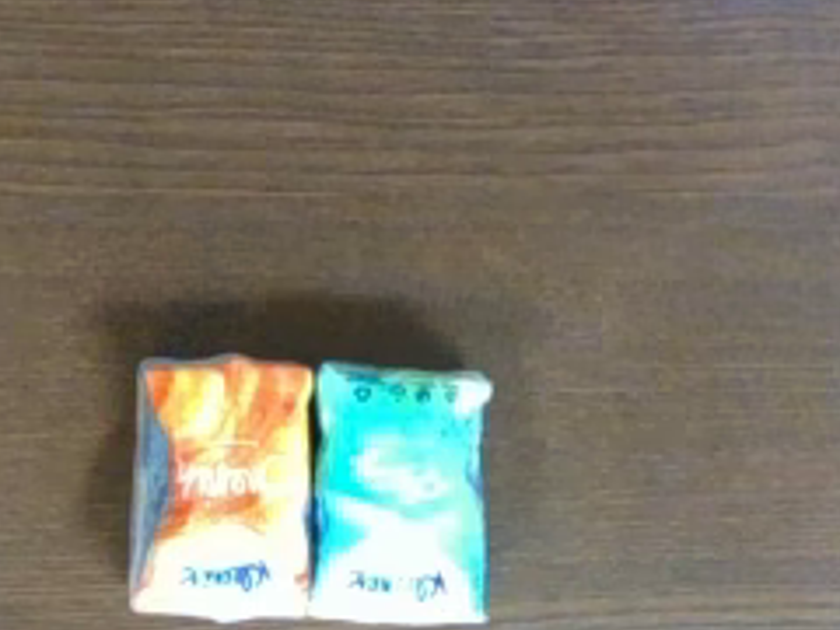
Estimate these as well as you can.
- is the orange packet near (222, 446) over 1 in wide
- yes
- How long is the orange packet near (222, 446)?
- 7.6 cm
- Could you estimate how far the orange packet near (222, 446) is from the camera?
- 32.7 cm
